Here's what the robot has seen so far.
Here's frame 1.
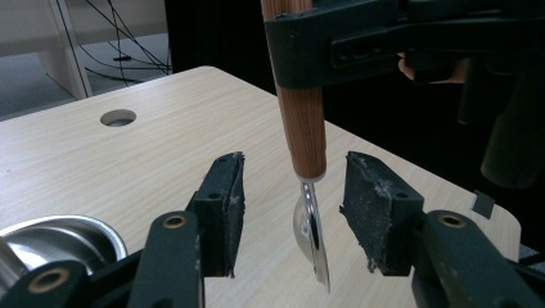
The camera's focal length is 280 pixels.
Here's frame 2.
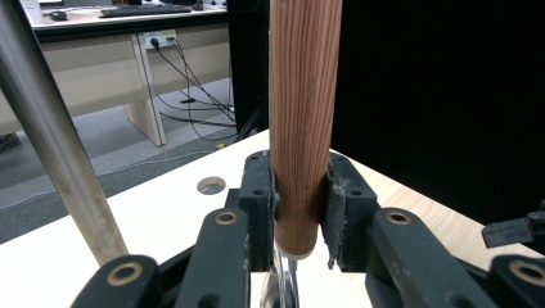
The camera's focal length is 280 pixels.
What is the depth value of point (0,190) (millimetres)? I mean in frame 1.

290 millimetres

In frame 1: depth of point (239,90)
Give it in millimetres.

558 millimetres

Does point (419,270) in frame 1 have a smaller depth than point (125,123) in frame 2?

yes

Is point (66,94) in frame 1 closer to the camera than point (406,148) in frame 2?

no

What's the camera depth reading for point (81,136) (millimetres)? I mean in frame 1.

379 millimetres

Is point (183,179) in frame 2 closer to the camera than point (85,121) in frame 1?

no

